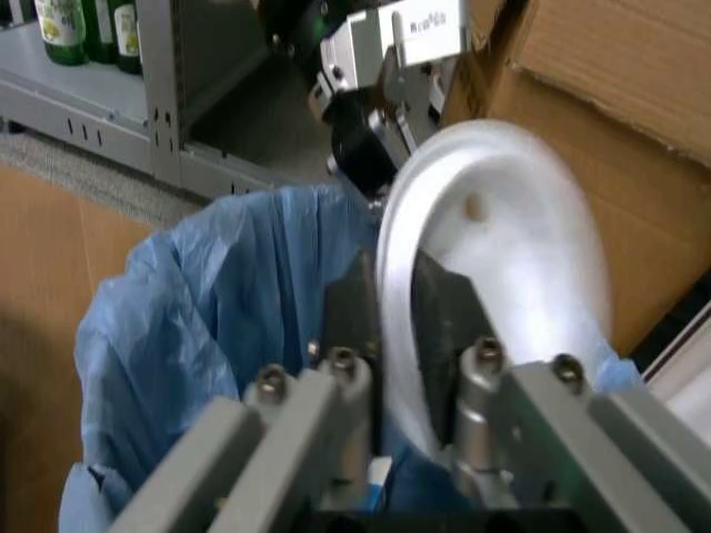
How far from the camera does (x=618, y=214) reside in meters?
0.486

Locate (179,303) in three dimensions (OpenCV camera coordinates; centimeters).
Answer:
(-10.0, 1.5, 21.0)

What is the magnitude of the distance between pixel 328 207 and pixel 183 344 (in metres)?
0.111

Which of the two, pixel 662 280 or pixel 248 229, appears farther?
pixel 662 280

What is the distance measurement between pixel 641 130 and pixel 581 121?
6.2cm

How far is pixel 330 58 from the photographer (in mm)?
225

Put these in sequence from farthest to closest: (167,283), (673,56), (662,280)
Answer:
1. (662,280)
2. (673,56)
3. (167,283)

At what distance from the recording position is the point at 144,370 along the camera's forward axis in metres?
0.202

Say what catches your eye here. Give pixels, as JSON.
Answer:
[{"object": "disc", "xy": [506, 268]}]

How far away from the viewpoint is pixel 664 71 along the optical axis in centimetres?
39.3

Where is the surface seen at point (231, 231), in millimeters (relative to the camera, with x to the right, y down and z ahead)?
(-73, -17, 219)

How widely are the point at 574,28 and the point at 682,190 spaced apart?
0.214m

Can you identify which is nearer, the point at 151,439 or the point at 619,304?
the point at 151,439

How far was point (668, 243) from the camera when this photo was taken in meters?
0.482

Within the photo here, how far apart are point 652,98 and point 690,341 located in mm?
240

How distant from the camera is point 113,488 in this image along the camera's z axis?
0.609 ft

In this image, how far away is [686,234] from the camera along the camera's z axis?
47.1 cm

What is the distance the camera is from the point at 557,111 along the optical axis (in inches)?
17.91
